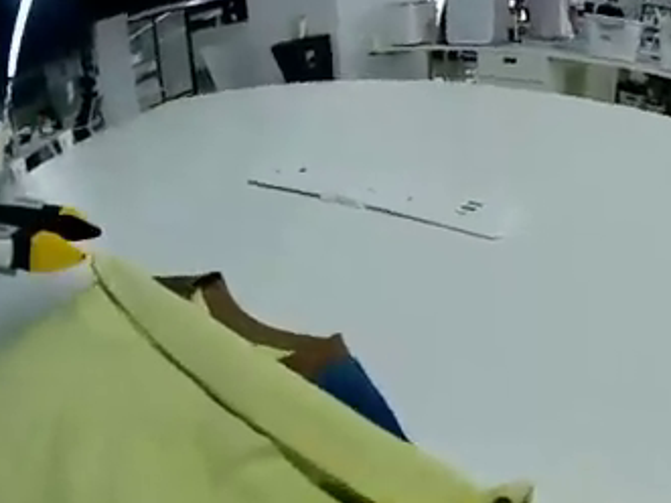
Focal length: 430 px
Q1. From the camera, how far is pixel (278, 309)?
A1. 0.250 meters

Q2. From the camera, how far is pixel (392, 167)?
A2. 0.419 meters

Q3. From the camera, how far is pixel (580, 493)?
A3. 0.115 meters

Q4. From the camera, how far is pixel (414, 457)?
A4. 0.131 meters

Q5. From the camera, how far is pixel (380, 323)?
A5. 0.221 meters

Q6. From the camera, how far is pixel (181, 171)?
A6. 0.575 meters

